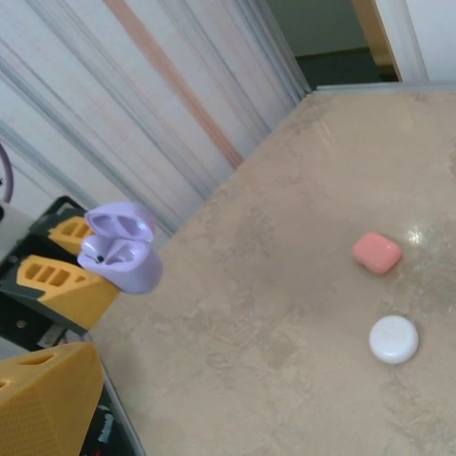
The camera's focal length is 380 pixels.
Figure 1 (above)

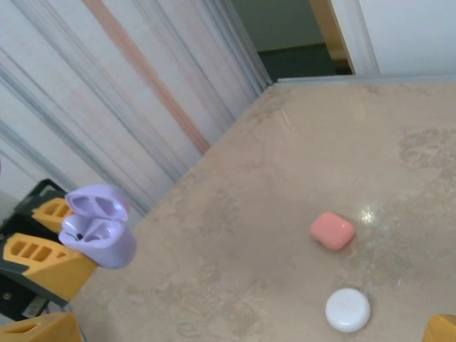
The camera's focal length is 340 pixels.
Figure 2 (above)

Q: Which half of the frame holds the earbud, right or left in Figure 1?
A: Left.
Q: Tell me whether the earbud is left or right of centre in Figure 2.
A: Left.
